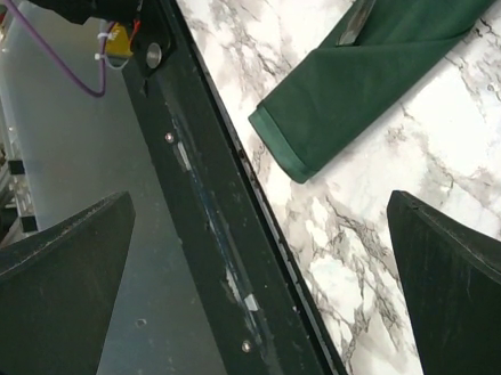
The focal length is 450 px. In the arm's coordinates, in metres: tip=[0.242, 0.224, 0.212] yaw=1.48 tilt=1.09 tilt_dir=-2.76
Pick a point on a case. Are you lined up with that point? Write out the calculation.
Case: pixel (412, 22)
Spot straight below the gripper: (465, 179)
Offset right in the image ≈ -0.025 m
Offset up in the image ≈ 0.106 m
Image right, in the arm's axes = (cos(yaw), sin(yaw)) = (cos(1.48), sin(1.48)) = (0.091, 0.996)
Image up, in the arm's axes = (-sin(yaw), cos(yaw)) = (-0.996, 0.091)
Move = offset right × image right + offset up × image up = -0.025 × (0.091, 0.996) + 0.106 × (-0.996, 0.091) = (-0.108, -0.015) m
New position = tip + move = (0.242, 0.224) + (-0.108, -0.015) = (0.134, 0.209) m
Distance to move = √((-0.108)² + (-0.015)²) = 0.109 m
Lined up (within 0.02 m)? 0.109 ≥ 0.02, so no
